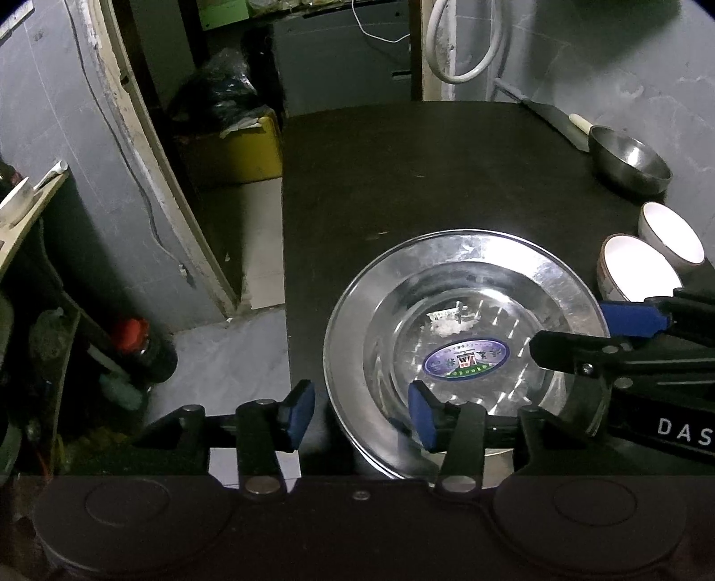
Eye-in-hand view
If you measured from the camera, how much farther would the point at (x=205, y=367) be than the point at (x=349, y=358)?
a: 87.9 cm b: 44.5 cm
a

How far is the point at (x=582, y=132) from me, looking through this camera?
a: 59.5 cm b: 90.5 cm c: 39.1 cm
c

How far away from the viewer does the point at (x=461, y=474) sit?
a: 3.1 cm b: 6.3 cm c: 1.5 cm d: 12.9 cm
b

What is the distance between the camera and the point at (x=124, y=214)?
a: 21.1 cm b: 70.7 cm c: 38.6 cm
b

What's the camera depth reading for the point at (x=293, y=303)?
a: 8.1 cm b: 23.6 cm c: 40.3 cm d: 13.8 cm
b

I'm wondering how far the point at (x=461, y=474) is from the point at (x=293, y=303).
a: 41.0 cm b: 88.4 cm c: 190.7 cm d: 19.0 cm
d

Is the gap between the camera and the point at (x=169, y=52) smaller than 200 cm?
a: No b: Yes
b

